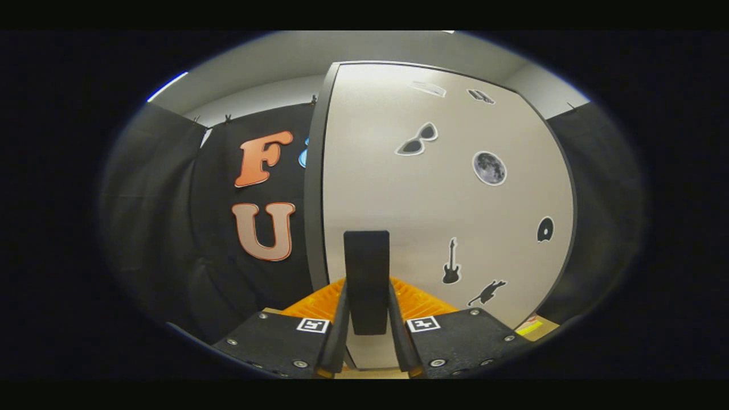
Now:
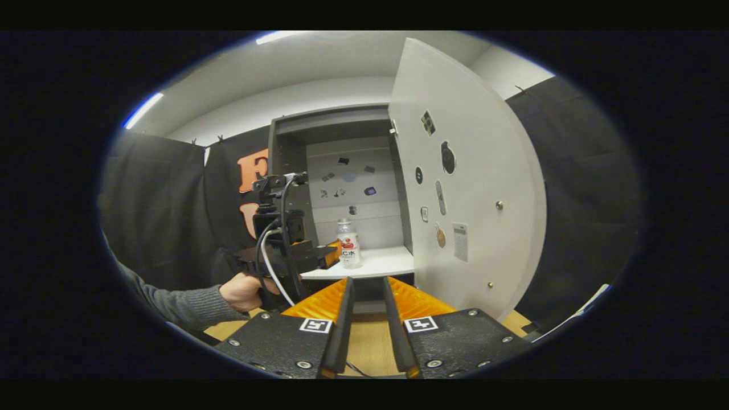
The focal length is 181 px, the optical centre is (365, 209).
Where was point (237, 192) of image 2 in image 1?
[232, 186]
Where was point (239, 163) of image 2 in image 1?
[243, 147]
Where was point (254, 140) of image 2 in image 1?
[268, 122]
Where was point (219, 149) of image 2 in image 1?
[222, 130]
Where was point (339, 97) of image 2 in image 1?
hidden
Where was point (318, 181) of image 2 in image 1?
hidden
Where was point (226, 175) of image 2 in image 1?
[223, 162]
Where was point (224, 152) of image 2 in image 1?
[227, 134]
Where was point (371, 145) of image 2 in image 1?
hidden
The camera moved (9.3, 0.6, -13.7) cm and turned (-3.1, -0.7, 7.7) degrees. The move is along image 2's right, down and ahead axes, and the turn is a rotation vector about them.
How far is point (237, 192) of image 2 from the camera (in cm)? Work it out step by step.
Match in image 1: (232, 186)
Lens distortion: too large to triangulate
Depth by eye: about 78.0 cm
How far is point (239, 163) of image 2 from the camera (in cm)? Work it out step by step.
Match in image 1: (243, 147)
Lens distortion: too large to triangulate
Depth by eye: about 77.0 cm
